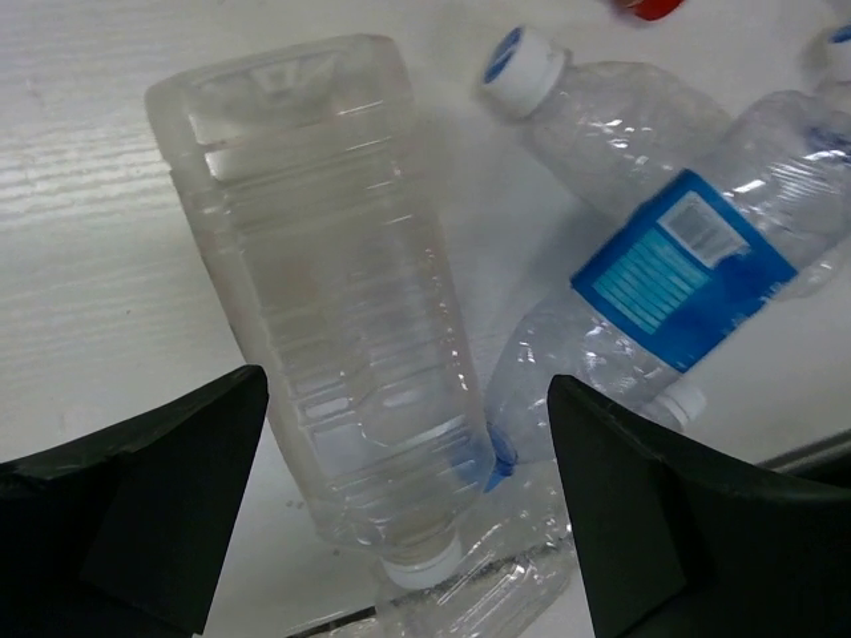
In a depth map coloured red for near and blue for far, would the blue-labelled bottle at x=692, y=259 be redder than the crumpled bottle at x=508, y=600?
yes
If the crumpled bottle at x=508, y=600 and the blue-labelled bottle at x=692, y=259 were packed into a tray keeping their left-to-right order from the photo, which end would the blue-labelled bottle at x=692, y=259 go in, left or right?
right
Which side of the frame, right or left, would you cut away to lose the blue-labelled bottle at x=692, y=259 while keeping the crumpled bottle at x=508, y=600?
right
